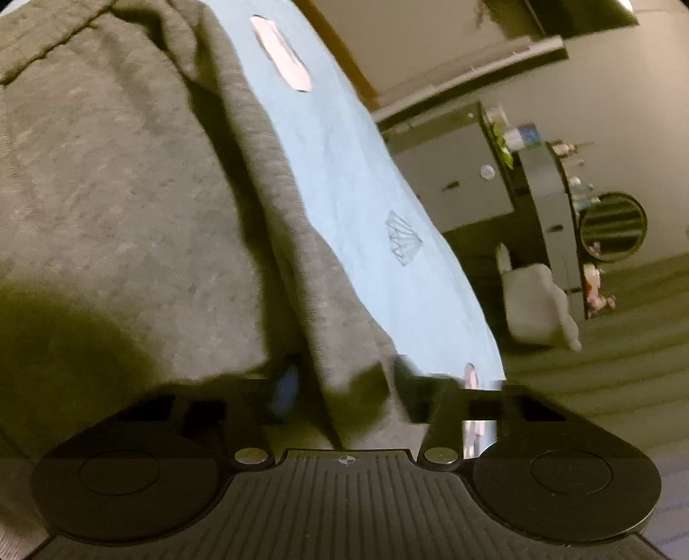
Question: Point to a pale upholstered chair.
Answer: (538, 306)

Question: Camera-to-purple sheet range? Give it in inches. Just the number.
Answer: not in the image

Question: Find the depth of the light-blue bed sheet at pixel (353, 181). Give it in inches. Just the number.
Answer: 9.9

